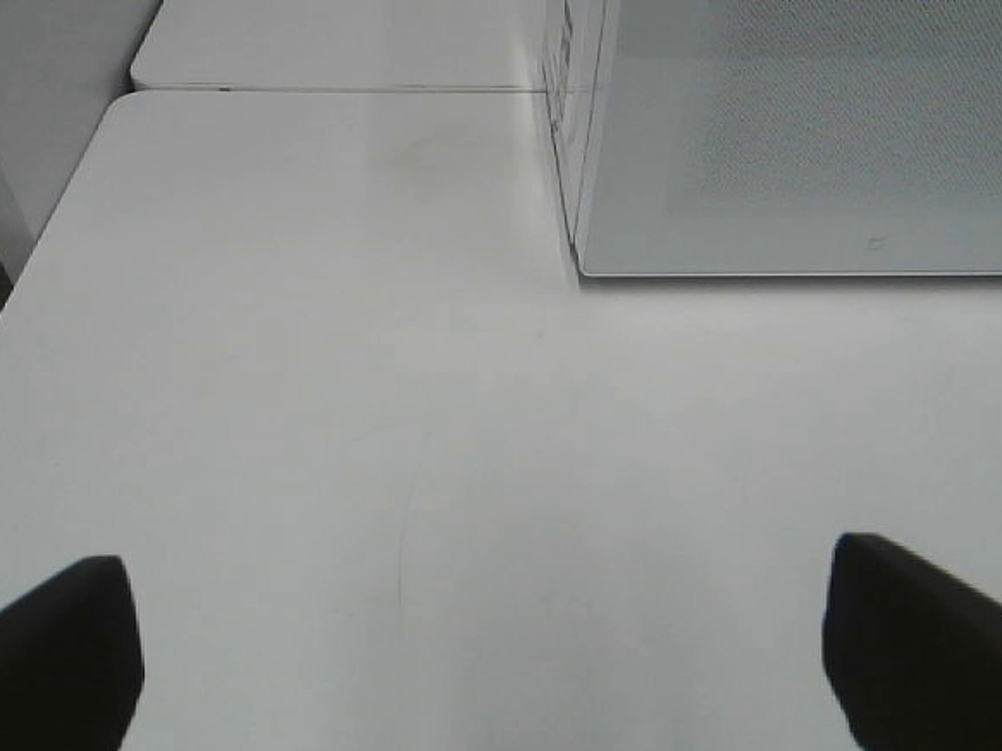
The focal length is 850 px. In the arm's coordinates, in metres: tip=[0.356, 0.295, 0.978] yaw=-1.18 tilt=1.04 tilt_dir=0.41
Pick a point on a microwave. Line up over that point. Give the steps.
Microwave: at (787, 138)
Where the gripper would land: below the image
Error right in the image ≈ 0.169 m
Error up in the image ≈ 0.338 m
Image right, in the arm's axes = (cos(yaw), sin(yaw)) = (cos(-1.18), sin(-1.18)) = (0.381, -0.925)
Image up, in the arm's axes = (-sin(yaw), cos(yaw)) = (0.925, 0.381)
Move = error right × image right + error up × image up = 0.169 × (0.381, -0.925) + 0.338 × (0.925, 0.381) = (0.377, -0.028) m
New position = tip + move = (0.356, 0.295) + (0.377, -0.028) = (0.733, 0.267) m
Length of the move = √(0.377² + (-0.028)²) = 0.378 m
Lined up to begin with (within 0.02 m)? 0.378 ≥ 0.02, so no
